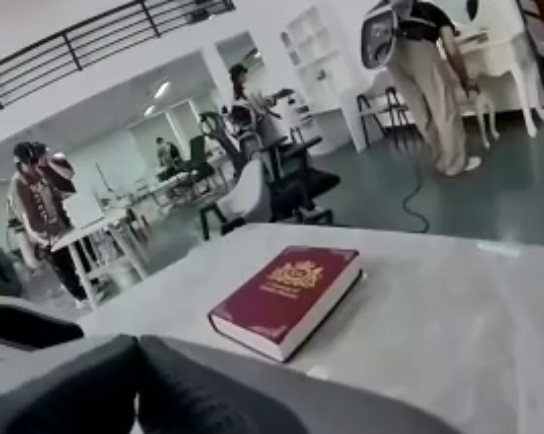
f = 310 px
i need the depth for point x=252, y=345
Give it in meters. -> 0.5
How far does point x=396, y=209 lie from the point of view of this shot? Give it in meters. -> 2.4
Estimate depth: point x=335, y=63. Give it in meters. -> 4.0
Between point x=216, y=39 and point x=201, y=43, what's the distance? Give it in meters. -> 0.3
